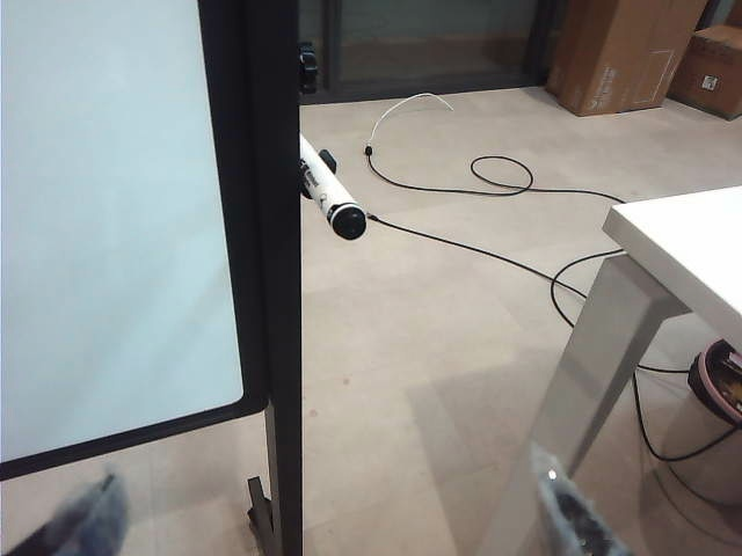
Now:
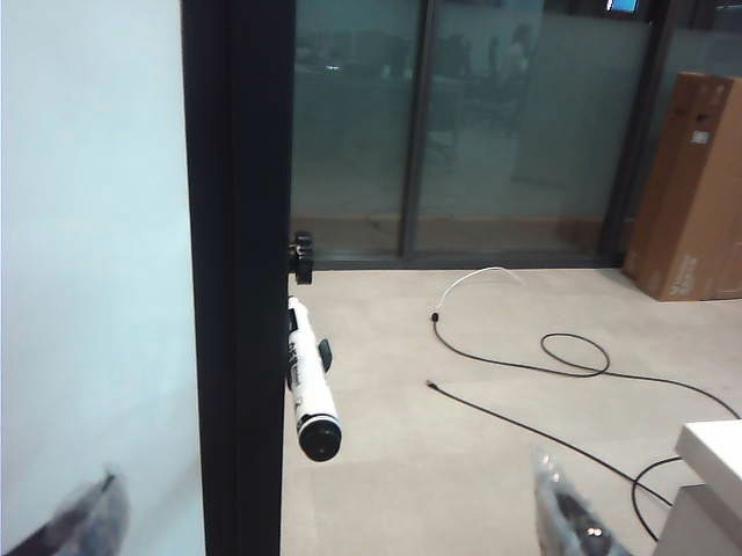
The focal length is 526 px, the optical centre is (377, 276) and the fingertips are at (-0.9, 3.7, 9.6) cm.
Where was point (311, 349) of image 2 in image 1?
[316, 157]
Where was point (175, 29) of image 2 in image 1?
out of view
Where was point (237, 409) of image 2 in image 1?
[261, 214]
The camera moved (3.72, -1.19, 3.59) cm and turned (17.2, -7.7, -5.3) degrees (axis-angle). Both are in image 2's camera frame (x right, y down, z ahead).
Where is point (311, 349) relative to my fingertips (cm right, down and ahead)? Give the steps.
In image 1: (316, 157)
Lens distortion: small
With the camera's turn undone = (316, 157) rotated by (-17.2, 7.7, 5.3) degrees = (392, 315)
Shift in x = 392 − 311 = 81 px
Pixels from centre = 392 − 377 = 15 px
Depth = (focal length × move right − pixels from centre × move ahead) / shift = (526 × 3.72 − 15 × 3.59) / 81 = (1956.72 − 53.85) / 81 = 1902.87 / 81 = 23.5 cm
Right of the camera = (x − centre x) × depth / focal length = (311 − 377) × 23.5 / 526 = -2.9 cm
Down from the camera = (y − centre y) × depth / focal length = (349 − 276) × 23.5 / 526 = 3.3 cm
Offset = (right, down, depth) − fingertips = (-2.9, 3.3, 23.5) − (-0.9, 3.7, 9.6) = (-2.0, -0.4, 13.9) cm
Between the fingers? no
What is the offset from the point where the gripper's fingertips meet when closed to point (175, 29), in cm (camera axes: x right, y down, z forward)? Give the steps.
In image 1: out of view, so can't triangulate
Depth ≈ 17.4 cm
Right of the camera = (x − centre x) × depth / focal length = (175 − 377) × 17.4 / 526 = -6.7 cm
Down from the camera = (y − centre y) × depth / focal length = (29 − 276) × 17.4 / 526 = -8.2 cm
Offset = (right, down, depth) − fingertips = (-6.7, -8.2, 17.4) − (-0.9, 3.7, 9.6) = (-5.8, -11.9, 7.8) cm
Between the fingers? no
